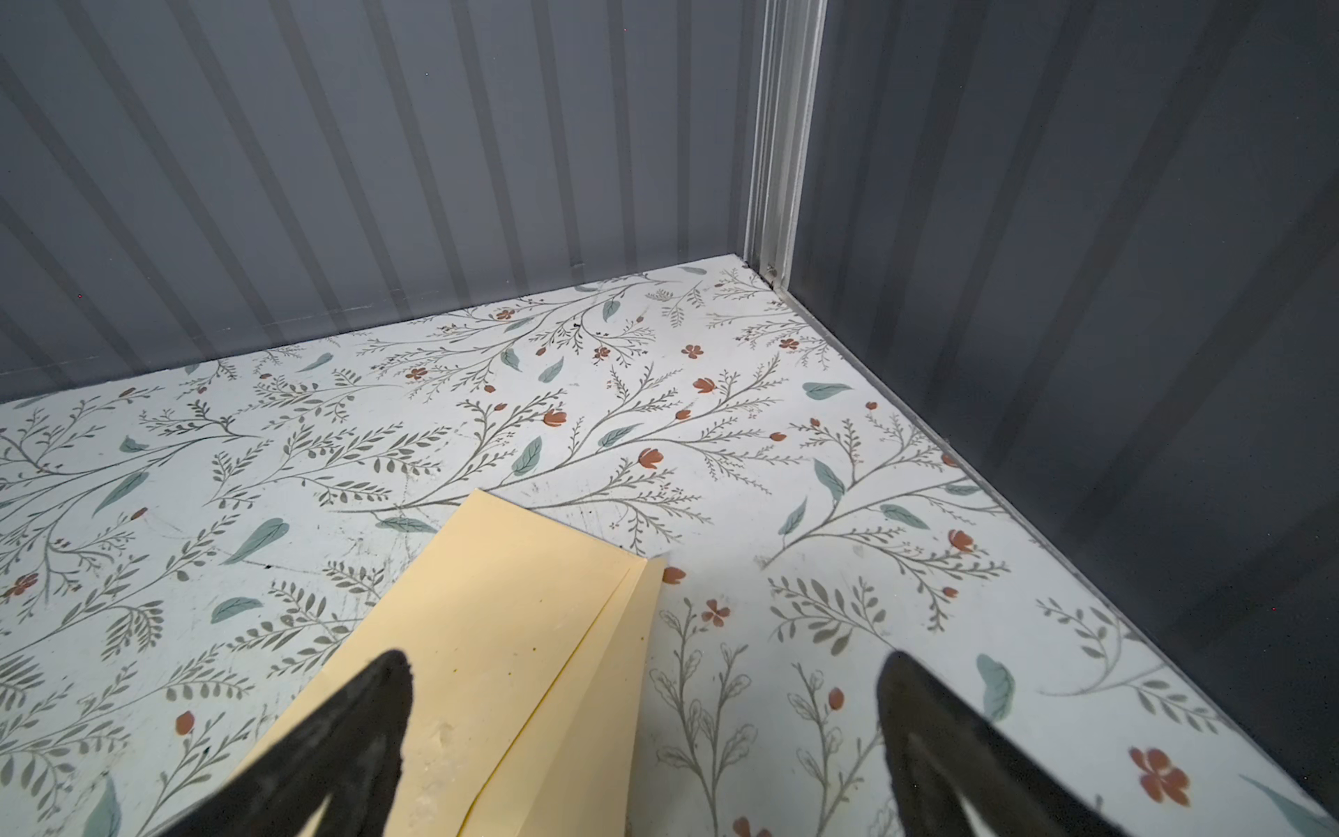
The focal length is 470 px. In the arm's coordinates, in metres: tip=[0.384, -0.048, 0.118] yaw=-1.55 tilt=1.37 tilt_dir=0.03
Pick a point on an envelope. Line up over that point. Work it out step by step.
Envelope: pixel (513, 614)
Going straight down, the gripper lands at: (654, 826)
Offset right in the picture ≈ -0.064 m
Offset up in the picture ≈ 0.073 m
Picture right, in the arm's axes = (cos(yaw), sin(yaw)) = (cos(-1.55), sin(-1.55)) = (0.021, -1.000)
Picture up, in the arm's axes = (-sin(yaw), cos(yaw)) = (1.000, 0.021)
Move = offset right × picture right + offset up × picture up = -0.064 × (0.021, -1.000) + 0.073 × (1.000, 0.021) = (0.072, 0.066) m
Target = tip + move = (0.384, -0.048) + (0.072, 0.066) = (0.456, 0.018) m
Length of the move = √(0.072² + 0.066²) = 0.098 m
Lined up to begin with (within 0.02 m)? 0.098 ≥ 0.02, so no
